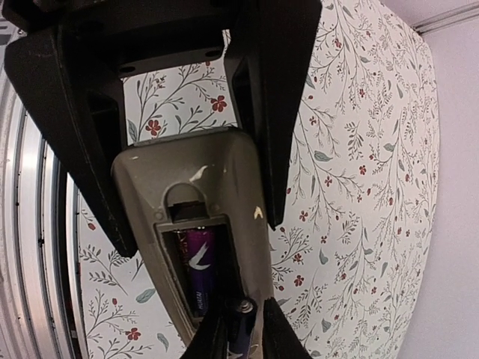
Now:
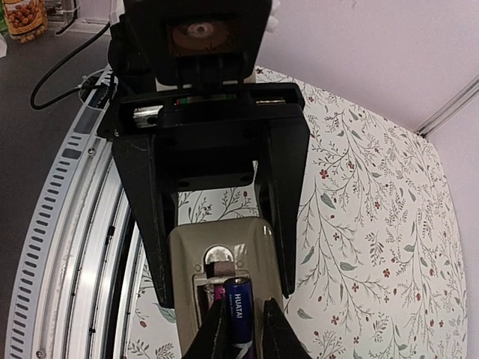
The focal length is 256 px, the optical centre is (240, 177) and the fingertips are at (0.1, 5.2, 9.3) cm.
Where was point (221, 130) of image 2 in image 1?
out of view
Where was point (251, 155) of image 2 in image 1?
[222, 25]
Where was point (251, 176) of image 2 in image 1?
[220, 50]
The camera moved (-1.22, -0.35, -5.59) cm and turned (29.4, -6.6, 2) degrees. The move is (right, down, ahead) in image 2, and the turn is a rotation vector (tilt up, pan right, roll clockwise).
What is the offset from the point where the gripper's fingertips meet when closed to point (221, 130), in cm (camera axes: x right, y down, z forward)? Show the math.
Same point in image 1: out of view, so can't triangulate
Depth by eye ≈ 11.7 cm
Right of the camera = (x − centre x) × depth / focal length = (221 − 240) × 11.7 / 256 = -0.9 cm
Down from the camera = (y − centre y) × depth / focal length = (130 − 177) × 11.7 / 256 = -2.1 cm
Offset = (right, down, depth) − fingertips = (-0.9, -2.1, 11.7) − (0.1, 5.2, 9.3) = (-1.0, -7.3, 2.4) cm
Between the fingers? no
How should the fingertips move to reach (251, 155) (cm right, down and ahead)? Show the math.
Same point in image 1: (222, 25)
Lens distortion: too large to triangulate
Depth by eye ≈ 14.6 cm
Right of the camera = (x − centre x) × depth / focal length = (251 − 240) × 14.6 / 256 = 0.6 cm
Down from the camera = (y − centre y) × depth / focal length = (155 − 177) × 14.6 / 256 = -1.3 cm
Offset = (right, down, depth) − fingertips = (0.6, -1.3, 14.6) − (0.1, 5.2, 9.3) = (0.5, -6.5, 5.3) cm
Between the fingers? no
